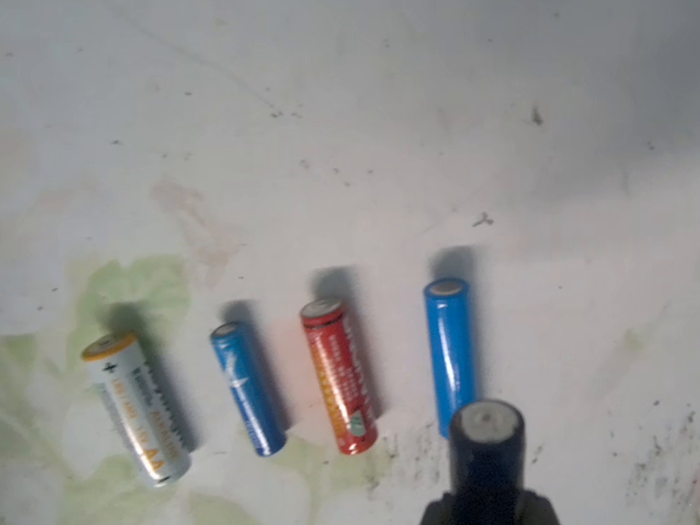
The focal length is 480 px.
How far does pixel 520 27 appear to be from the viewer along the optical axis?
12.0 centimetres

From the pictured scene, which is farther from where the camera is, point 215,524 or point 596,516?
point 215,524

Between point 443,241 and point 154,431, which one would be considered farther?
point 154,431

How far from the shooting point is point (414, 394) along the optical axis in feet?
0.550

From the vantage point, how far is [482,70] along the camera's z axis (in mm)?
126

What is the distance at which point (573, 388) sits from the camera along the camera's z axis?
15.4 cm

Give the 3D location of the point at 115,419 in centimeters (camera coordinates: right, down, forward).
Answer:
(-7.0, 4.6, 17.7)

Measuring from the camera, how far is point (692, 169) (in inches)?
4.74

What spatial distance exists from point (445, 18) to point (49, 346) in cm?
16.1

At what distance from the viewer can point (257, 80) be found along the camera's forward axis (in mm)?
141

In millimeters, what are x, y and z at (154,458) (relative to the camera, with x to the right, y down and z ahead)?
(-60, 59, 179)

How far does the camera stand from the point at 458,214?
0.142 m

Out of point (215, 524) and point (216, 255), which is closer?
point (216, 255)

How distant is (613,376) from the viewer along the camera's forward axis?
0.489 ft

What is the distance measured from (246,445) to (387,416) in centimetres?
5.2

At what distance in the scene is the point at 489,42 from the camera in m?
0.123

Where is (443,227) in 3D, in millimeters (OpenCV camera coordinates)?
(29, -10, 144)

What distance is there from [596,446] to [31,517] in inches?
8.40

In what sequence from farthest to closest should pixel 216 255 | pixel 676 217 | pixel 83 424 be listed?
pixel 83 424 > pixel 216 255 > pixel 676 217

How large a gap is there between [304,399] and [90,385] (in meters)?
0.072

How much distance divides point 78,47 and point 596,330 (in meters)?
0.169

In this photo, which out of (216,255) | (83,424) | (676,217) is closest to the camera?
(676,217)
